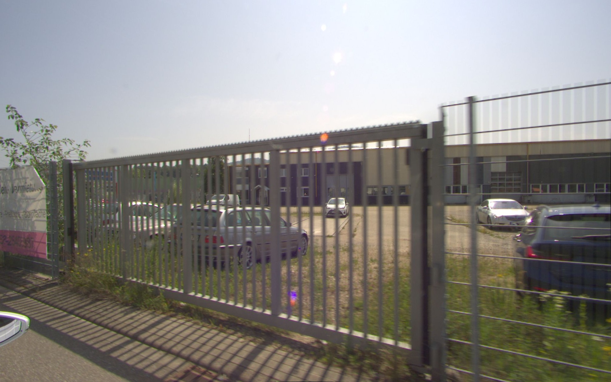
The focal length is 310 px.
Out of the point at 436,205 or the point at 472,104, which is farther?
the point at 436,205

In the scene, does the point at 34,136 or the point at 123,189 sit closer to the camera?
the point at 123,189

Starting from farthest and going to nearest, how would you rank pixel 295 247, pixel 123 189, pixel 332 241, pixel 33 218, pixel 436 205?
pixel 332 241
pixel 295 247
pixel 33 218
pixel 123 189
pixel 436 205

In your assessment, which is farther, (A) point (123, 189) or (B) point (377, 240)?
(B) point (377, 240)

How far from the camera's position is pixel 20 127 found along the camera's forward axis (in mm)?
6588

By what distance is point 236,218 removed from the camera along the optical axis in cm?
372

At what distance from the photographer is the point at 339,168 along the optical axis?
2976 mm

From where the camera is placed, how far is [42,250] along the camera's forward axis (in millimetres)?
5915

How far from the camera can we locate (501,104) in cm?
205

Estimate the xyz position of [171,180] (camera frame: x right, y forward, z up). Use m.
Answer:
(-1.87, 4.34, 0.21)

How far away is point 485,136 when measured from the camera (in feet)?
6.93

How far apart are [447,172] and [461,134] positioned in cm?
38

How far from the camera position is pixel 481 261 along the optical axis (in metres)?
8.21

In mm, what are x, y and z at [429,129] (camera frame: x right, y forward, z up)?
(1015, 2562, 533)

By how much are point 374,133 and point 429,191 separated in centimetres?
67

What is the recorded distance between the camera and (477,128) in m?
2.08

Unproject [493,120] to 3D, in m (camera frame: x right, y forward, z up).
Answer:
(1.24, 2.07, 0.49)

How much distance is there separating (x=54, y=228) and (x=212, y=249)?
2.76 meters

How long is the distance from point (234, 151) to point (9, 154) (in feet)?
20.5

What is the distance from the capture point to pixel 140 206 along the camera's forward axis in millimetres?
4886

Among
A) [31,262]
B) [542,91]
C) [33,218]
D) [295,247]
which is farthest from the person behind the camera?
[295,247]

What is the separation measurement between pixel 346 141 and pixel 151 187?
124 inches

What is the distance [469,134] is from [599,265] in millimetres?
2765
